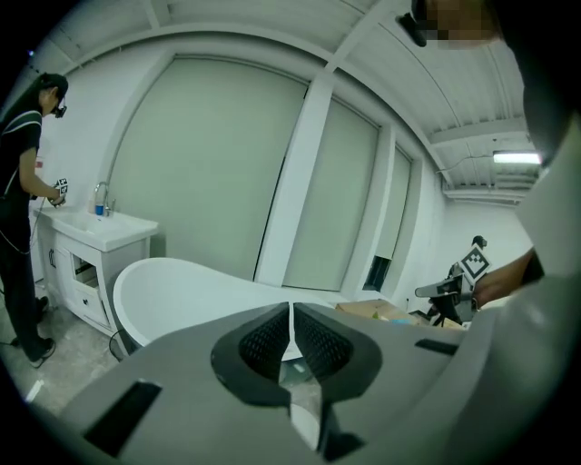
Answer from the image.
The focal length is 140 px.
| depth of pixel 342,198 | 1.38 metres |
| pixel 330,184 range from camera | 1.31 metres |
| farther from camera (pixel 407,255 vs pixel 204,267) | Pixel 407,255 |
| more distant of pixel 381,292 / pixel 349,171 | Pixel 381,292 |
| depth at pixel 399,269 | 1.70 metres |
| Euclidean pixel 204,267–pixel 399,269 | 2.43 metres |
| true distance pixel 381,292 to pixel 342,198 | 1.68 metres |
